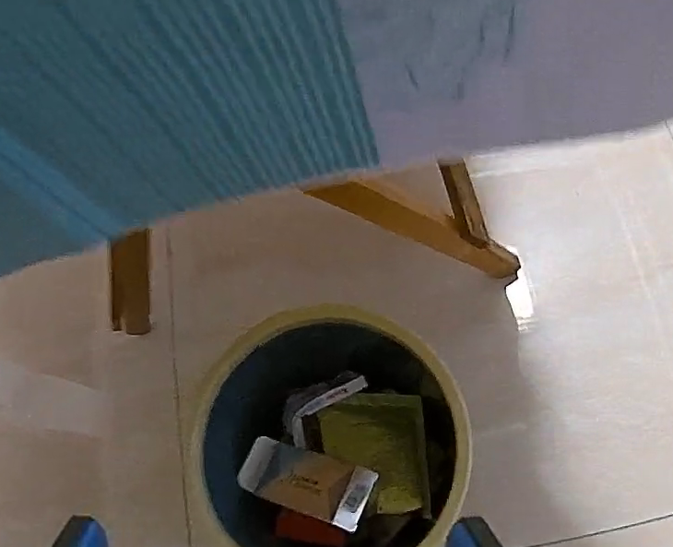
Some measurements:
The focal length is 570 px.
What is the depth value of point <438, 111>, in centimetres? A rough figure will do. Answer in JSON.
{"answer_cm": 17}
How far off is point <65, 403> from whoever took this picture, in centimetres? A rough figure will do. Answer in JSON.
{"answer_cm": 76}
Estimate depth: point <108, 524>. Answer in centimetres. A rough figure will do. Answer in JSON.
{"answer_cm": 68}
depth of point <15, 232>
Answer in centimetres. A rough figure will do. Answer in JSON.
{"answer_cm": 19}
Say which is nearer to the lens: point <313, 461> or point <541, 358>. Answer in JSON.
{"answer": "point <313, 461>"}
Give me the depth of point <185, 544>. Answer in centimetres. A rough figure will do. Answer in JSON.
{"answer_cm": 65}
